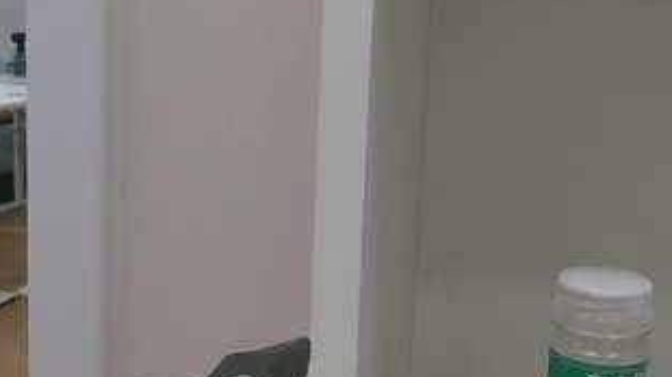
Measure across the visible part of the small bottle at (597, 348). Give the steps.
Real size ≈ 3.9 cm
Edges: (552, 344), (649, 353)
Apparent size = √((649 − 552)² + (353 − 344)²) = 97 px
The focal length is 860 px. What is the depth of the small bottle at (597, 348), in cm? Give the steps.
Depth = focal length × real size / apparent size = 860 × 3.9 / 97 = 34.6 cm
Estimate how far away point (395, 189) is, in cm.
40.7
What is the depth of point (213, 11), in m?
0.547
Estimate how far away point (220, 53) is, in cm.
55.1
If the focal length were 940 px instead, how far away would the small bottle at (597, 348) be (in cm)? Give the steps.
Depth = focal length × real size / apparent size = 940 × 3.9 / 97 = 37.8 cm
